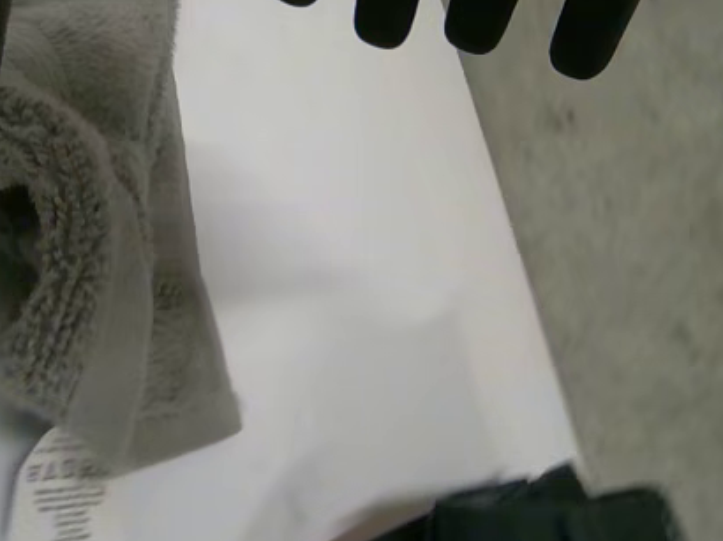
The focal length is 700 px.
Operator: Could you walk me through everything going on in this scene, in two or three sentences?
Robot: A rolled or folded grey towel with a fluffy texture sits at the left on a smooth white surface, with part of a printed label visible below it. The gripper's dark fingertips poke in at the top, and a blurry dark object sits at the bottom edge. To the right, beyond the edge of the white surface, is a mottled grey floor.
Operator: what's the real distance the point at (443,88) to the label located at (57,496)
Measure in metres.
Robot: 0.481 metres
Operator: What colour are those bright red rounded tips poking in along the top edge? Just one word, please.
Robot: Black
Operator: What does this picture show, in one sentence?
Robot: It shows a close view of a fluffy grey towel on a white surface, with dark gripper fingertips at the top and a grey floor to the right.
